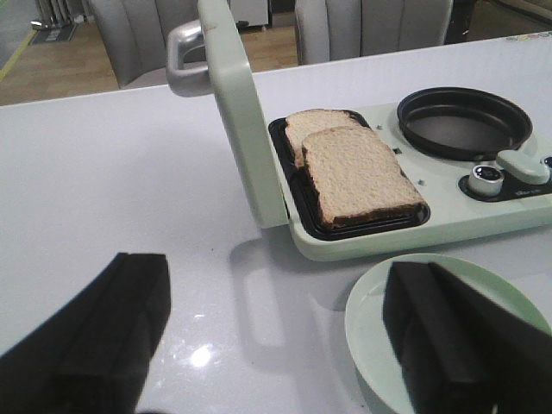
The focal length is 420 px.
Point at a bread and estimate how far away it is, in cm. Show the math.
Pixel: (354, 170)
Opposite edges: (313, 185), (398, 164)
Size in the image = sqrt((398 - 313)^2 + (185 - 164)^2) = 88 px
Actual size: about 9.9 cm
Distance from the camera = focal length * actual size / size in the image = 420 * 9.9 / 88 = 47.2 cm
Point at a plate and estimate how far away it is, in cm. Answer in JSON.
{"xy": [378, 366], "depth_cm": 37.3}
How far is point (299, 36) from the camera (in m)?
1.23
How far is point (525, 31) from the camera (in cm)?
152.2
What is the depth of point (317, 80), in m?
0.84
